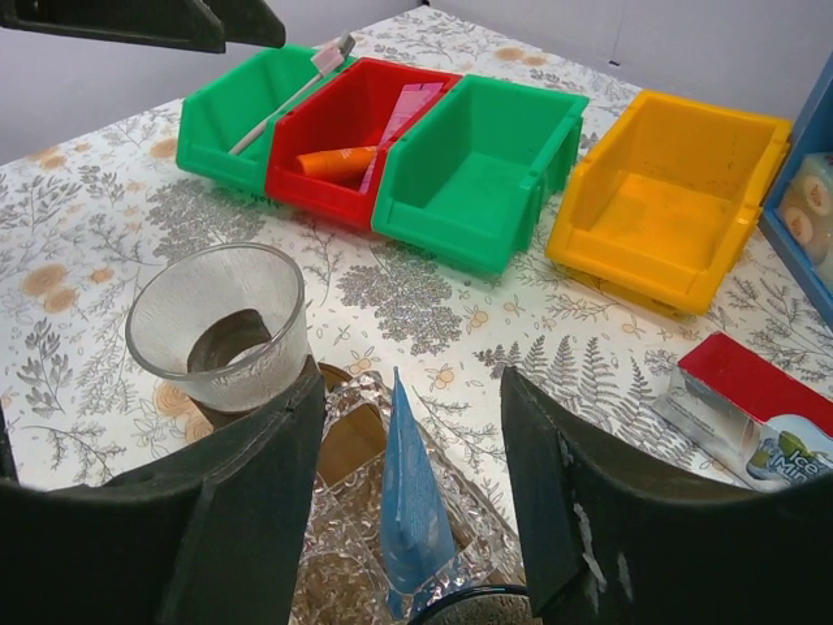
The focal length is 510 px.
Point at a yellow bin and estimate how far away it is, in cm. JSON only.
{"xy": [657, 215], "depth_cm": 44.7}
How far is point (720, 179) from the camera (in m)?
0.443
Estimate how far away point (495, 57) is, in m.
0.683
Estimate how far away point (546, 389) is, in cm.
34.8
